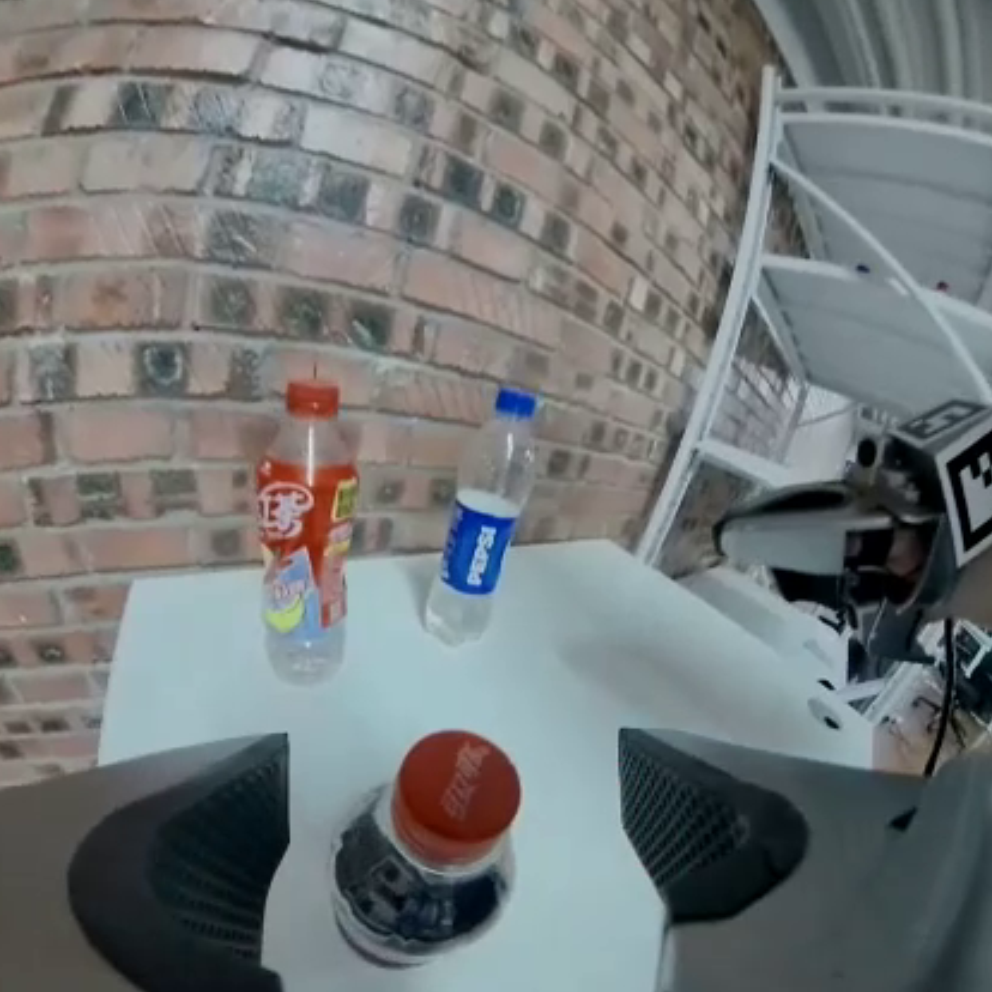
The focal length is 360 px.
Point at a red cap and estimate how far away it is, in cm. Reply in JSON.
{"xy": [458, 787], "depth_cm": 7.3}
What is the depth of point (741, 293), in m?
0.528
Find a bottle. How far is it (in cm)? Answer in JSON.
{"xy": [497, 468], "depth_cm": 28.9}
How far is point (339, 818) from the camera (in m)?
0.200
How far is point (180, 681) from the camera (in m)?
0.247
